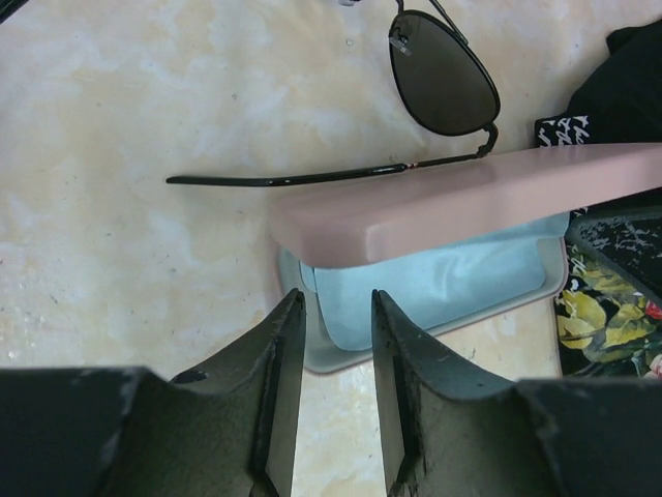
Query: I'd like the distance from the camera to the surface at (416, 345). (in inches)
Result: ~4 in
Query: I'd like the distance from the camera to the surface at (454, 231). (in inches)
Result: ~5 in
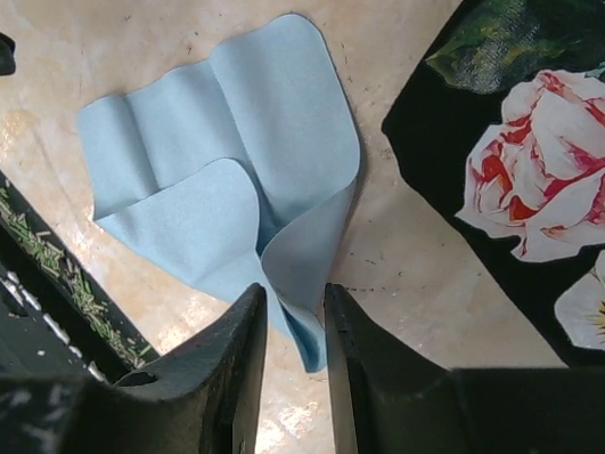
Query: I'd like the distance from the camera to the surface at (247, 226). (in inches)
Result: ~7 in
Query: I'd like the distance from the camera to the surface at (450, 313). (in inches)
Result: ~6 in
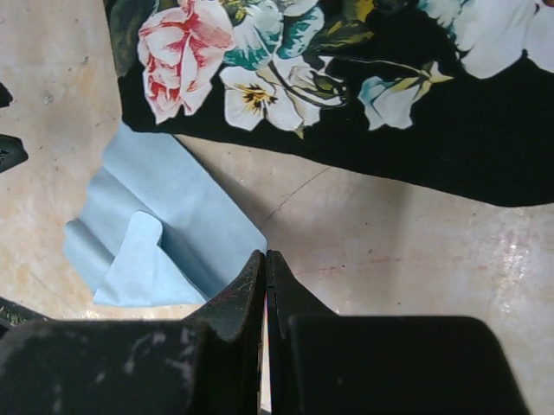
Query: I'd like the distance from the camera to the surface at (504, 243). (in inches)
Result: ~5 in
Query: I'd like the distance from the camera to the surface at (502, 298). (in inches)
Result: ~5 in
